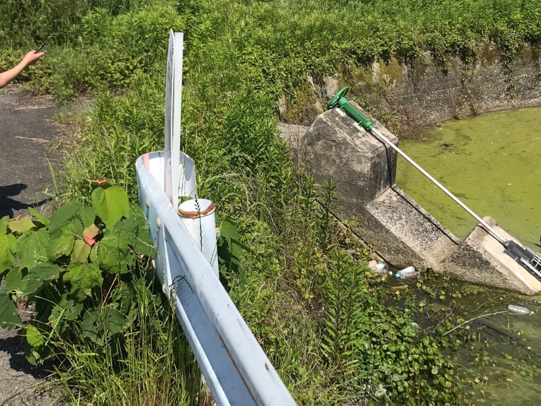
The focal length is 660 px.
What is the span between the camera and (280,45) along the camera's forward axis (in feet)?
25.6

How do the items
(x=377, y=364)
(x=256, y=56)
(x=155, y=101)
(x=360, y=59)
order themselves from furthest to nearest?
(x=360, y=59), (x=256, y=56), (x=155, y=101), (x=377, y=364)

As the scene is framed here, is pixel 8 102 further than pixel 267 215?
Yes

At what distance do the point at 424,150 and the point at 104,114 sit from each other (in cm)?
416

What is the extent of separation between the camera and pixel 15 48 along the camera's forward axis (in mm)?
9401

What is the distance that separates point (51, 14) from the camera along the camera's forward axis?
9623 millimetres

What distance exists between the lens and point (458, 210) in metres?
6.57

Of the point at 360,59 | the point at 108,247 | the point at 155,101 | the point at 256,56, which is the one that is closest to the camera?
the point at 108,247

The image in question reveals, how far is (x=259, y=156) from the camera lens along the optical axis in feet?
17.6

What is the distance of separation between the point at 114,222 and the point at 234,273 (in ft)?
2.04

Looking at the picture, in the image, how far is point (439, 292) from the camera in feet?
17.3

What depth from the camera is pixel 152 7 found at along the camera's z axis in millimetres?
9505

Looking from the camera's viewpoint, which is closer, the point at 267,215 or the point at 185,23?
the point at 267,215

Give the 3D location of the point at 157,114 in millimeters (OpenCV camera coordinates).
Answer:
(-960, -754, 5553)

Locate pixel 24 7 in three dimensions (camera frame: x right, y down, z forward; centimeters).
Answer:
(-369, -292, 961)

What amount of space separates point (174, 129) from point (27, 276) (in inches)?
35.7

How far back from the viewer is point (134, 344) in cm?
273

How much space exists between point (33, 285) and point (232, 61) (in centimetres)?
492

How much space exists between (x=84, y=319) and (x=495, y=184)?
5632 millimetres

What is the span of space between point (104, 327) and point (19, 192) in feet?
9.41

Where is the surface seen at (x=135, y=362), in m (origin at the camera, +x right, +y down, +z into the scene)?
(-0.52, 0.62, 2.59)

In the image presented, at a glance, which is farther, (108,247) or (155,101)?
(155,101)

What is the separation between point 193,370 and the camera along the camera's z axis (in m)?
2.65
